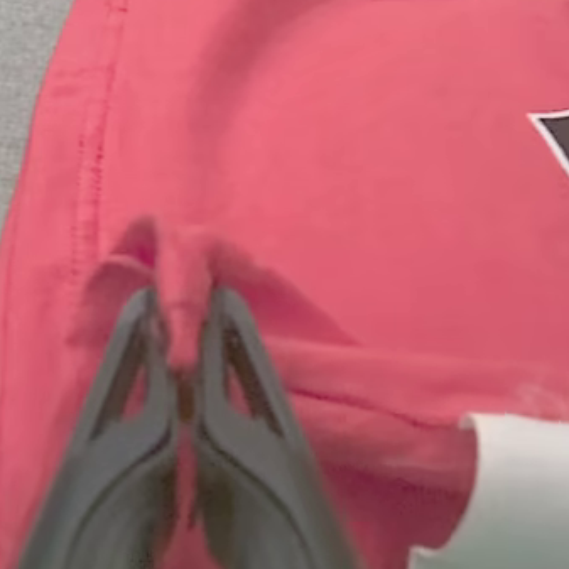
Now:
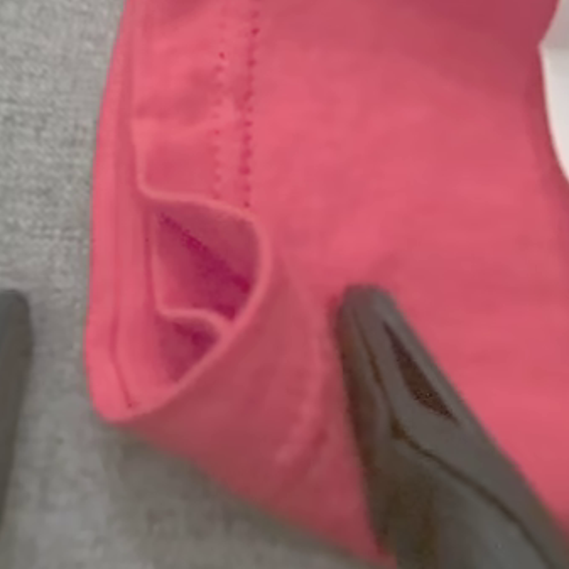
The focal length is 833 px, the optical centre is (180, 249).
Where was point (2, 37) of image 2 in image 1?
out of view
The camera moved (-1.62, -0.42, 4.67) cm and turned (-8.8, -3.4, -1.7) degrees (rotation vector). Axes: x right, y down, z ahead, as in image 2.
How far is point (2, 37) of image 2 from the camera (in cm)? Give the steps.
Same point in image 1: out of view, so can't triangulate
Depth by eye ~ 12.7 cm
